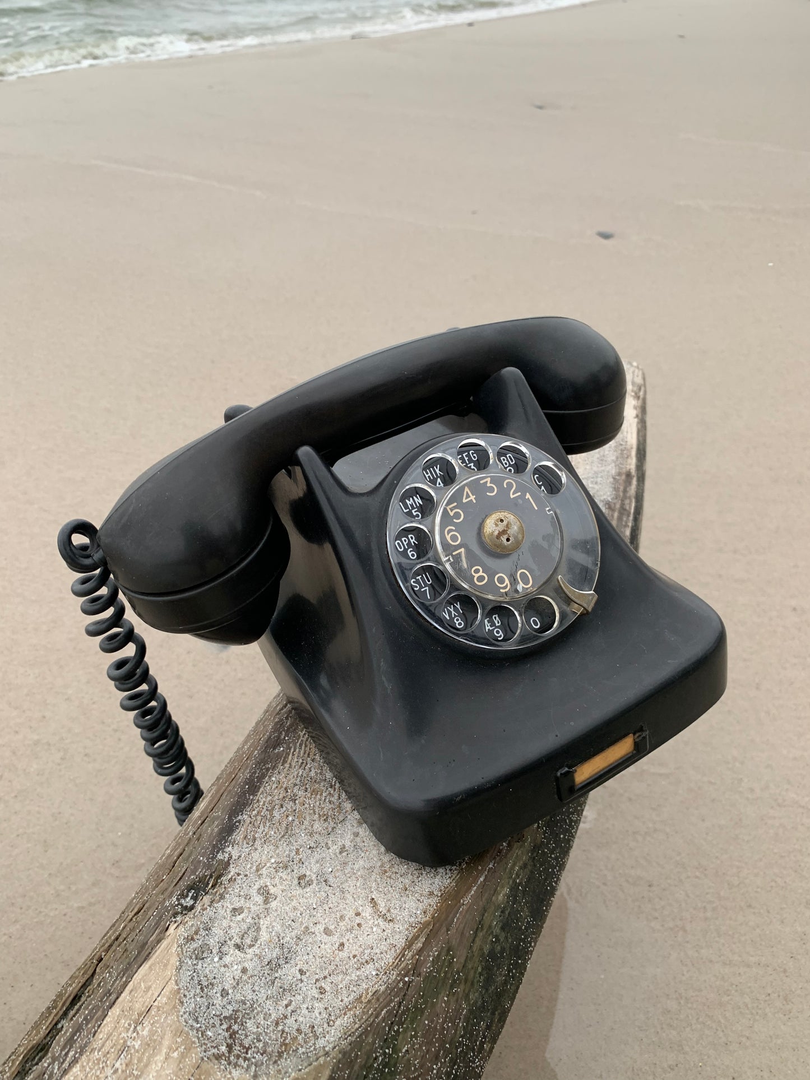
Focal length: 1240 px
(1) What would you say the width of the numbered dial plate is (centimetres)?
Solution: 7.8
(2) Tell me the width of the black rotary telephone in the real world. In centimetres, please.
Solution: 23.5
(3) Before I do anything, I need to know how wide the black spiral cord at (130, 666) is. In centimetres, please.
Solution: 1.6
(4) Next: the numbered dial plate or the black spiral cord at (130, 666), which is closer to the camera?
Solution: numbered dial plate
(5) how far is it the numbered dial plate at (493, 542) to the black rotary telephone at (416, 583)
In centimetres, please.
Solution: 3.0
